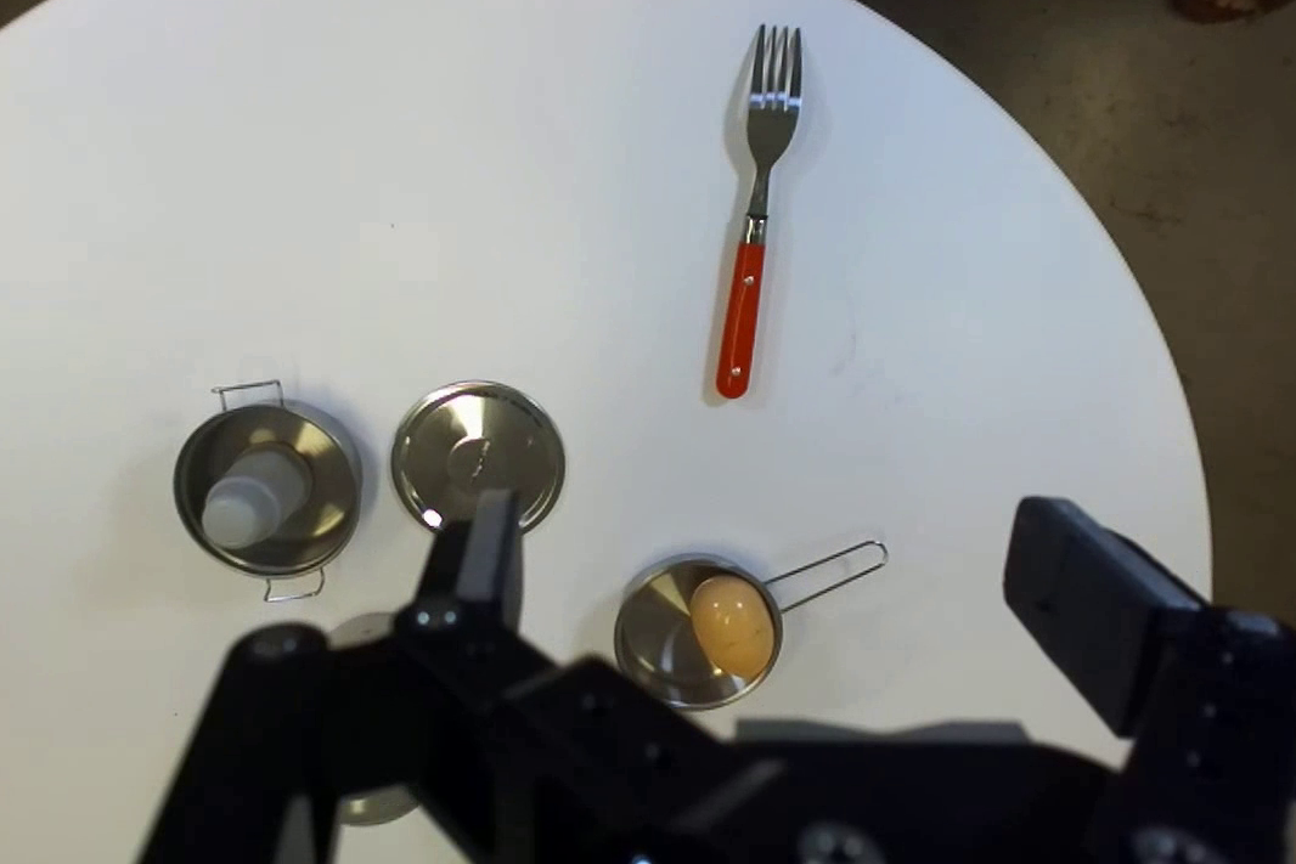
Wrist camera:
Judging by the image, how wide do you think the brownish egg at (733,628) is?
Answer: roughly 4.5 cm
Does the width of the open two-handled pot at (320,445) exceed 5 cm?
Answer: yes
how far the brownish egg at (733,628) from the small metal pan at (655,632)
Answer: roughly 5.1 cm
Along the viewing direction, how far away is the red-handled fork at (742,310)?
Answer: roughly 47.9 cm
